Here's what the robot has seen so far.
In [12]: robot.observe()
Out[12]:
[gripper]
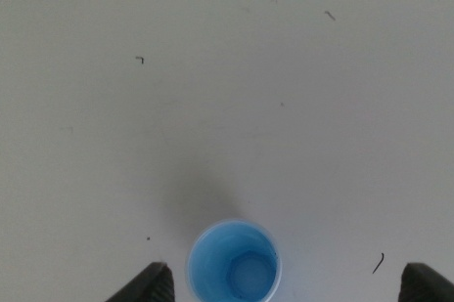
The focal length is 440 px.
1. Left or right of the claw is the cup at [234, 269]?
Left.
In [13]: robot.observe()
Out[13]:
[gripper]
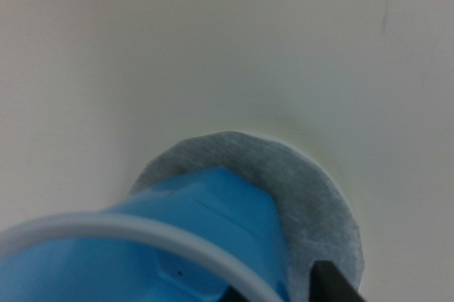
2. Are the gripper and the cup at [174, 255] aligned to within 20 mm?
Nope.
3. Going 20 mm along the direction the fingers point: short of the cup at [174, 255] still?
Yep.
